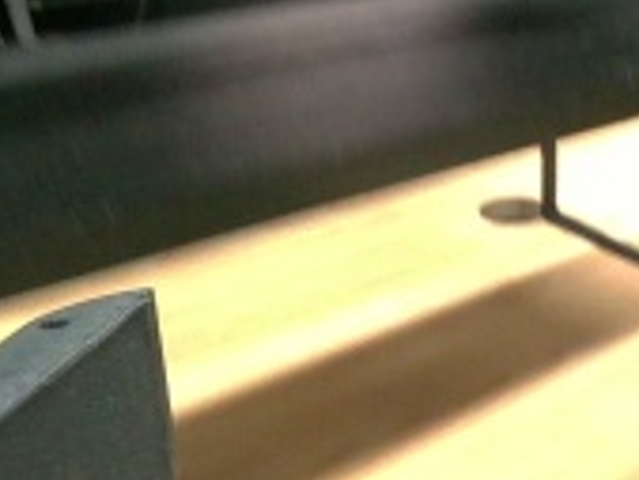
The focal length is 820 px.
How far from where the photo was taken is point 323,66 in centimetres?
26.6

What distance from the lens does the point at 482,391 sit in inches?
10.74

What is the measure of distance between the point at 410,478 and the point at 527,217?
0.195 metres

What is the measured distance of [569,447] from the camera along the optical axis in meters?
0.239

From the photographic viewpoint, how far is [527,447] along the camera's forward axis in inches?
9.54

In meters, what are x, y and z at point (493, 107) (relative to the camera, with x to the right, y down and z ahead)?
(0.044, -0.033, 0.204)

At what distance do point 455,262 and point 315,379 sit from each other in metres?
0.100

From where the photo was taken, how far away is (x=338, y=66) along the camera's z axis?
264mm

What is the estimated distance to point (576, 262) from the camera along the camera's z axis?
35.0 cm

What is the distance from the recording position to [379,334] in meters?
0.318

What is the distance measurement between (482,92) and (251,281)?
0.179m

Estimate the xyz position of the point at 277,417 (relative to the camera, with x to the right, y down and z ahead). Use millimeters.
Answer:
(-13, 59, 279)

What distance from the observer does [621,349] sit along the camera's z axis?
11.13 inches

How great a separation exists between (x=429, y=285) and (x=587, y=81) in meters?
0.146

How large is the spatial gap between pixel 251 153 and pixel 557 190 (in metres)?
0.265

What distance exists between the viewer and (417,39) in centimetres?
29.0

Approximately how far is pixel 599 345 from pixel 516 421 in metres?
0.055

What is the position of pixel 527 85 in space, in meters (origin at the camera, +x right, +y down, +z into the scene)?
(0.057, -0.043, 0.221)
